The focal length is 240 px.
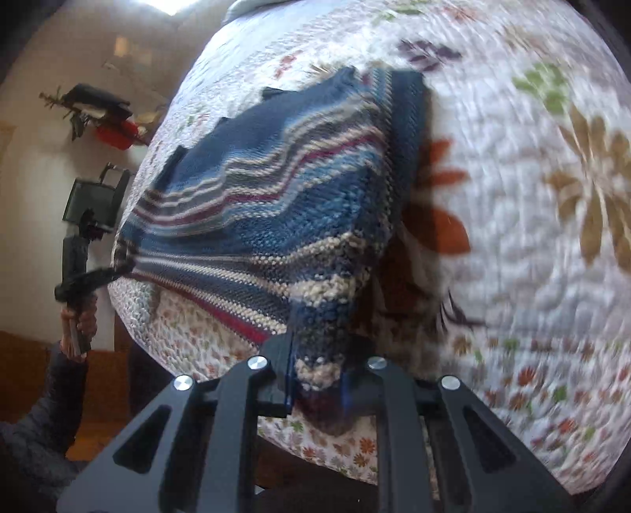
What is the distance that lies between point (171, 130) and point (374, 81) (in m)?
0.771

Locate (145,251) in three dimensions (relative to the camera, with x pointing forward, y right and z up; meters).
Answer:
(0.332, -0.288, 0.013)

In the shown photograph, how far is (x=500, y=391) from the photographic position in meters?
0.099

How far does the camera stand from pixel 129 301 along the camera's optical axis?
456 millimetres

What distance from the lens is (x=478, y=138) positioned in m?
0.127

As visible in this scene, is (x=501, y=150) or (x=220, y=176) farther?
(x=220, y=176)

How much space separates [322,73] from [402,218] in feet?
0.807

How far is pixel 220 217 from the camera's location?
0.219 metres

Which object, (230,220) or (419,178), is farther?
(230,220)

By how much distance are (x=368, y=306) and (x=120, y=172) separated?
2305 mm

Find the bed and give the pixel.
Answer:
(532,197)

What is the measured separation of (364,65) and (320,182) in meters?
0.211

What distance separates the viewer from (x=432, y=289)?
13.7 centimetres

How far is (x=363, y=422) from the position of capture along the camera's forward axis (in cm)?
14.0

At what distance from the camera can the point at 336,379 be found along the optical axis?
0.083 metres

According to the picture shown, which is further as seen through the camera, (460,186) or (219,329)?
(219,329)

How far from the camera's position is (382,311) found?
0.155m

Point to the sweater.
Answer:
[276, 197]

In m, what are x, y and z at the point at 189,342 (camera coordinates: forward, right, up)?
(0.274, -0.169, -0.109)
